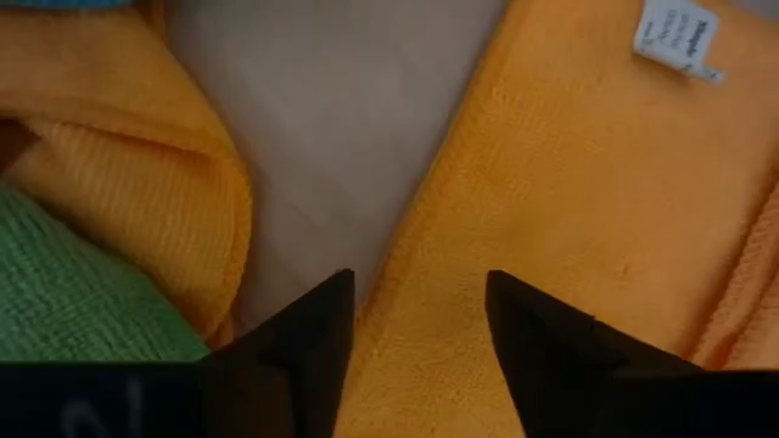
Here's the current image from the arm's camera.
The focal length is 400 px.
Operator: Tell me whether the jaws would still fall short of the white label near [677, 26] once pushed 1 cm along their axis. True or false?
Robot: true
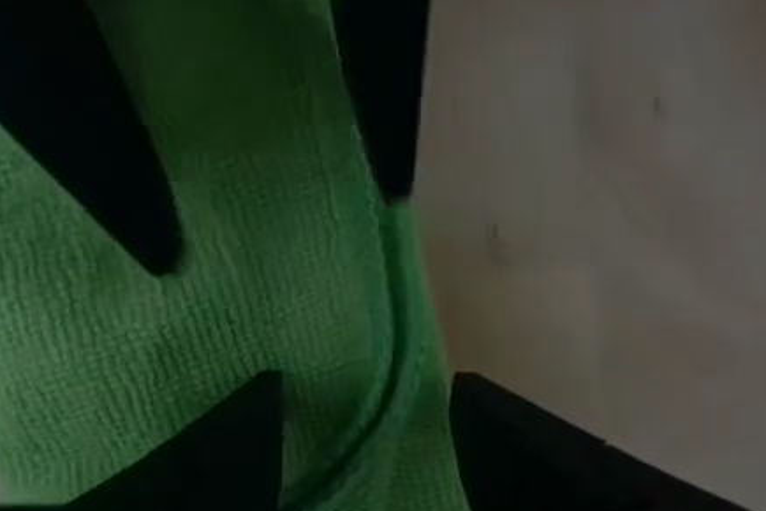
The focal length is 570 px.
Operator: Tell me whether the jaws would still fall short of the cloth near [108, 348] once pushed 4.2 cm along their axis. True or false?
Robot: false
